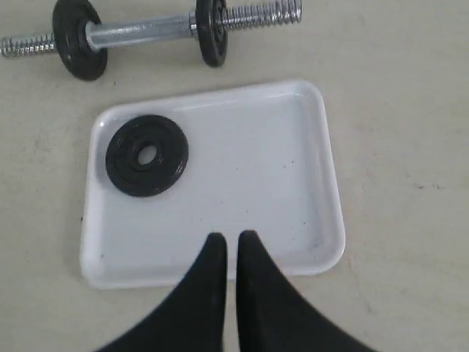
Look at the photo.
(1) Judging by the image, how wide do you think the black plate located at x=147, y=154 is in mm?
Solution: 93
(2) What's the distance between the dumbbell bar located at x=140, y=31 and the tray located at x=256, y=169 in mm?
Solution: 203
